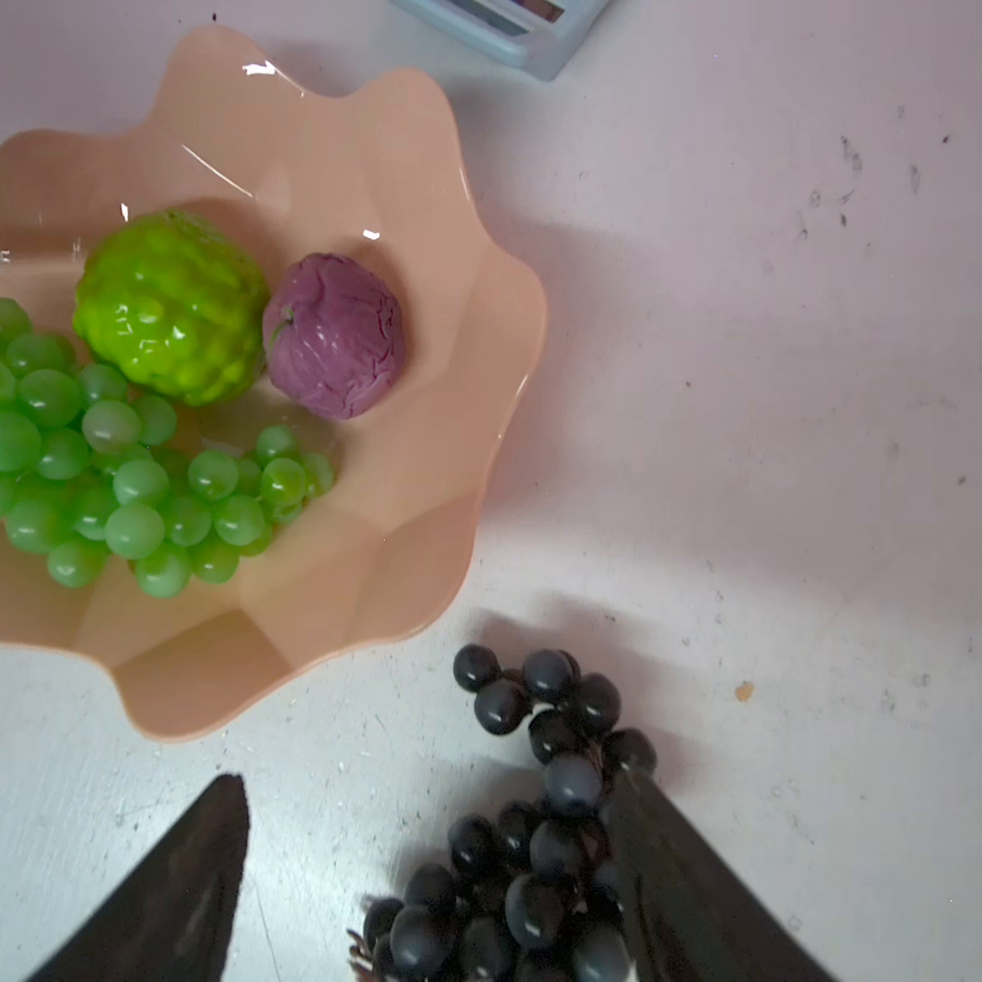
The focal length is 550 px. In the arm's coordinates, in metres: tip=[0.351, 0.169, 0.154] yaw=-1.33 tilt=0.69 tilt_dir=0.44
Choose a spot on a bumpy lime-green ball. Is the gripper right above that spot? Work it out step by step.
Bumpy lime-green ball: at (174, 295)
Spot straight below the gripper: (474, 700)
Error right in the image ≈ -0.103 m
Error up in the image ≈ 0.137 m
Image right, in the arm's axes = (cos(yaw), sin(yaw)) = (cos(-1.33), sin(-1.33)) = (0.238, -0.971)
Image up, in the arm's axes = (-sin(yaw), cos(yaw)) = (0.971, 0.238)
Move = error right · image right + error up · image up = -0.103 · (0.238, -0.971) + 0.137 · (0.971, 0.238) = (0.109, 0.133) m
New position = tip + move = (0.351, 0.169) + (0.109, 0.133) = (0.460, 0.302) m
Distance to move = √(0.109² + 0.133²) = 0.172 m
Lined up (within 0.02 m)? 0.172 ≥ 0.02, so no
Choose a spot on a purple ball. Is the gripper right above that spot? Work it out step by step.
Purple ball: at (332, 315)
Spot straight below the gripper: (474, 700)
Error right in the image ≈ -0.047 m
Error up in the image ≈ 0.130 m
Image right, in the arm's axes = (cos(yaw), sin(yaw)) = (cos(-1.33), sin(-1.33)) = (0.238, -0.971)
Image up, in the arm's axes = (-sin(yaw), cos(yaw)) = (0.971, 0.238)
Move = error right · image right + error up · image up = -0.047 · (0.238, -0.971) + 0.130 · (0.971, 0.238) = (0.115, 0.077) m
New position = tip + move = (0.351, 0.169) + (0.115, 0.077) = (0.466, 0.246) m
Distance to move = √(0.115² + 0.077²) = 0.138 m
Lined up (within 0.02 m)? 0.138 ≥ 0.02, so no
